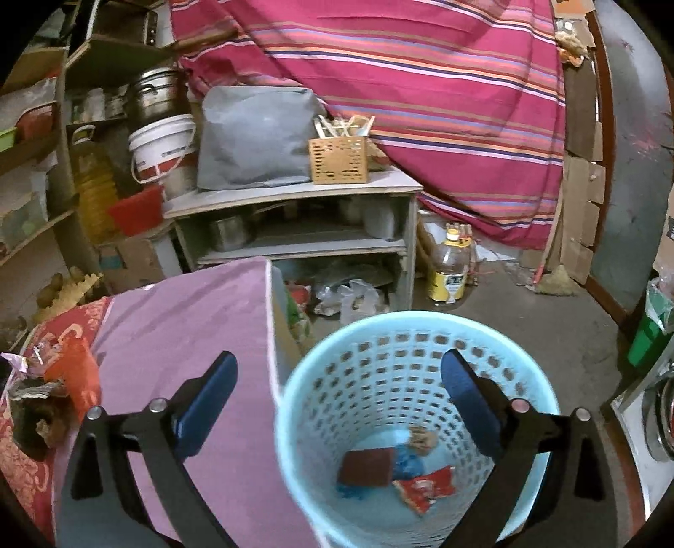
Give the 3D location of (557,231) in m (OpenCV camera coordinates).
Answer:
(1.179, -0.243, 1.002)

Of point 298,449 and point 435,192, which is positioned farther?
point 435,192

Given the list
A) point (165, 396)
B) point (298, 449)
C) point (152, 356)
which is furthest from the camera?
point (152, 356)

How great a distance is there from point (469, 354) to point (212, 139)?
91.3 cm

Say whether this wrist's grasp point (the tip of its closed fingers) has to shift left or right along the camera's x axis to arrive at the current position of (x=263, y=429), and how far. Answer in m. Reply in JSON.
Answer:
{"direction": "left", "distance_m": 0.065}

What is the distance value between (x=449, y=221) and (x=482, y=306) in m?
0.423

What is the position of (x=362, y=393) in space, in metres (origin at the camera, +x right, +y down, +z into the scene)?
(0.032, 0.150, 0.310)

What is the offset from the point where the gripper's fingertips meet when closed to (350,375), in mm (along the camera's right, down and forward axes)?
(14, 78, 155)

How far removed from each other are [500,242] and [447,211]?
0.378 meters

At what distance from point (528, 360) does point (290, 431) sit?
233 mm

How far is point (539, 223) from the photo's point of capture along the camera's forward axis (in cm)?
106.8

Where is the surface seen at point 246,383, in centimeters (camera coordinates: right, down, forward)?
(-9.2, 10.8, 23.5)

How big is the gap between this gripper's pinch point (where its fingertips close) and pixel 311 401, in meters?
0.128

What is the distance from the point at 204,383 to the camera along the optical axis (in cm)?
8.1

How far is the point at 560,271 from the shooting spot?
1010 millimetres

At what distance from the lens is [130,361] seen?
255 millimetres

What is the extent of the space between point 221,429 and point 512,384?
29.4cm

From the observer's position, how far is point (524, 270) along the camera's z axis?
3.941ft

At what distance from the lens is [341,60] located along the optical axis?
2.347ft

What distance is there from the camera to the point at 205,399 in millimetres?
78

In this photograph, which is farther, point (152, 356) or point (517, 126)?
point (517, 126)

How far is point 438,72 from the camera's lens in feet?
2.400

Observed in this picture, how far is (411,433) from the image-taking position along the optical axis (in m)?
0.349

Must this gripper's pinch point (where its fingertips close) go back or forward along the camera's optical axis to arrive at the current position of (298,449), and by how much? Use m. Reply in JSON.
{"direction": "forward", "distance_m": 0.037}

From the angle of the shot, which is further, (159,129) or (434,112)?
(434,112)

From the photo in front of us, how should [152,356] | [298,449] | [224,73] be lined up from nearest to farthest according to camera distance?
[298,449]
[152,356]
[224,73]

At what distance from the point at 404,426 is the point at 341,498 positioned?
0.514ft
